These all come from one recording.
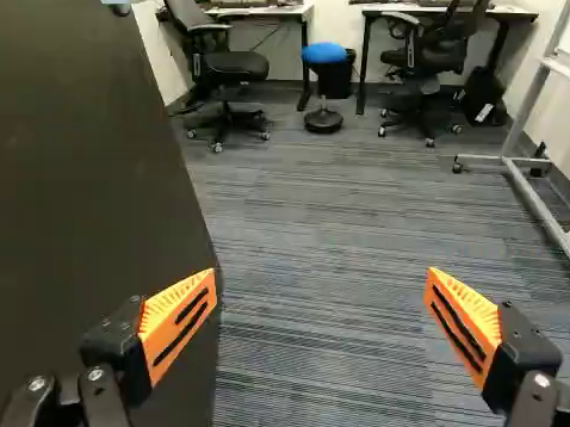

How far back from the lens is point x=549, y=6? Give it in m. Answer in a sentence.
I'd say 1.67 m.
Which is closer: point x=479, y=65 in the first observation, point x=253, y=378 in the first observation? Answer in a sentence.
The nearer one is point x=253, y=378 in the first observation.
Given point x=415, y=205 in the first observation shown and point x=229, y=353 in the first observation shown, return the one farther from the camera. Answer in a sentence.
Point x=415, y=205 in the first observation shown is farther.
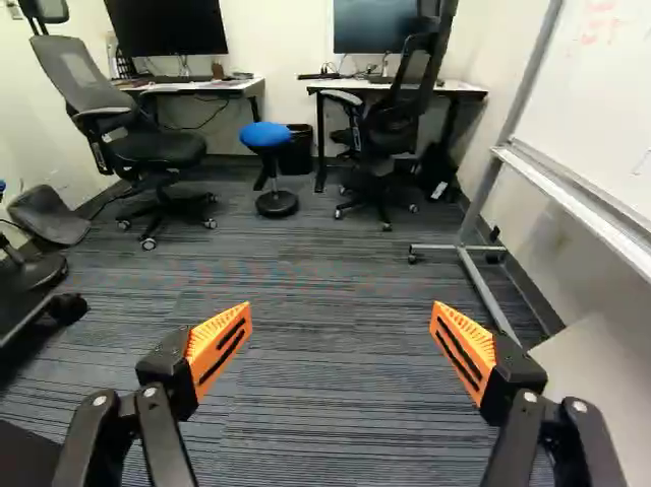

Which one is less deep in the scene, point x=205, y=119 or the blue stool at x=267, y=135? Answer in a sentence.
The blue stool at x=267, y=135 is closer.
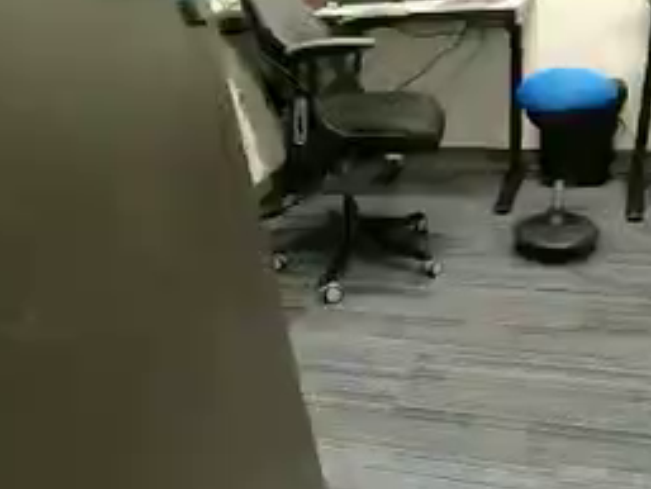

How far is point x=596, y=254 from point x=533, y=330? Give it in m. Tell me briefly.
About 0.58 m.
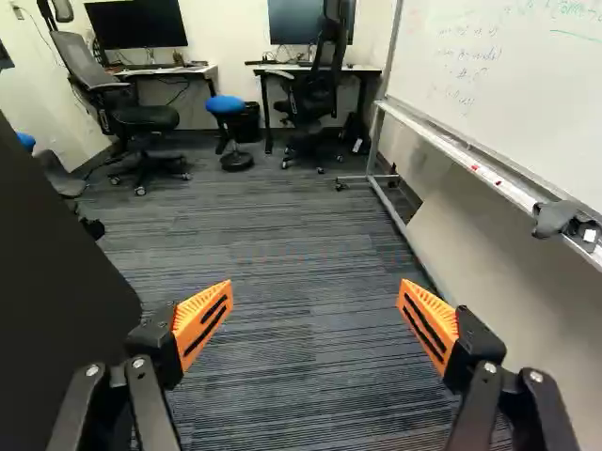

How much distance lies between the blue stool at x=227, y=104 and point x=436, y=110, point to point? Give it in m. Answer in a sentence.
They're about 1.59 m apart.
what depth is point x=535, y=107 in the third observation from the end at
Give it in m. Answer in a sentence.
I'd say 0.86 m.
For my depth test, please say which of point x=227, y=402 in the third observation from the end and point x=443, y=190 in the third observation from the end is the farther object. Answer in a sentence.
Point x=443, y=190 in the third observation from the end is the farther one.
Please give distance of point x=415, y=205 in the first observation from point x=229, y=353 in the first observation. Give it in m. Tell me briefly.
Best guess: 1.19 m.
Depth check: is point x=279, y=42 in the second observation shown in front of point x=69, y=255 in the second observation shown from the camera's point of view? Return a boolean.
False
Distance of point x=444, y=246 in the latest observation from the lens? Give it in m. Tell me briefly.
1.18 m.
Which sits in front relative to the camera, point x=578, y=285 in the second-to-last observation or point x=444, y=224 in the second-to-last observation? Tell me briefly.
Point x=578, y=285 in the second-to-last observation.
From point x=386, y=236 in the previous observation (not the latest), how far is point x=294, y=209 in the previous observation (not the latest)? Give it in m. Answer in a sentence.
I get 0.69 m.
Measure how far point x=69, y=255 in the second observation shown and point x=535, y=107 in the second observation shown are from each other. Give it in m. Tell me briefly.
2.52 m
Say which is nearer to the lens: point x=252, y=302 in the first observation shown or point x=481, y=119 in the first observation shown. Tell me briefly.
point x=252, y=302 in the first observation shown
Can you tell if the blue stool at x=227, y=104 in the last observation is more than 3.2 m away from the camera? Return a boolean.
False
